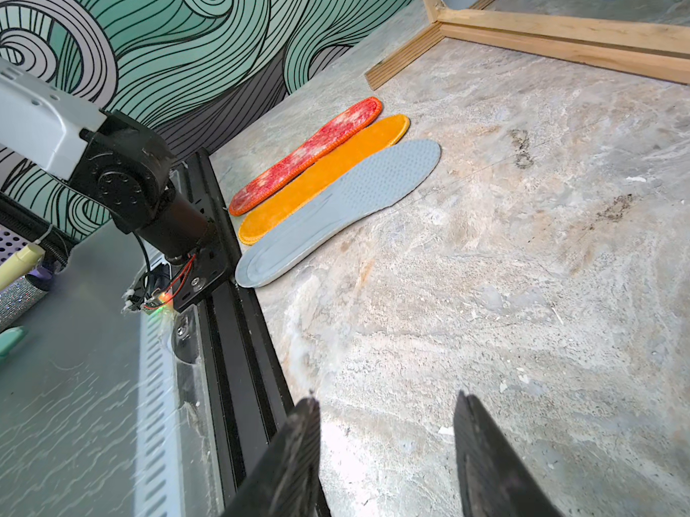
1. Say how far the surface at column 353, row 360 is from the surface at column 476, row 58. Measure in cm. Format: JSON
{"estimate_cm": 39.1}
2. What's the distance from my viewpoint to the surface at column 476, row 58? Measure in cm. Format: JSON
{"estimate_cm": 42.0}
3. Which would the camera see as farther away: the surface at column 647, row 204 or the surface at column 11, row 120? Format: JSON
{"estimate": "surface at column 11, row 120"}
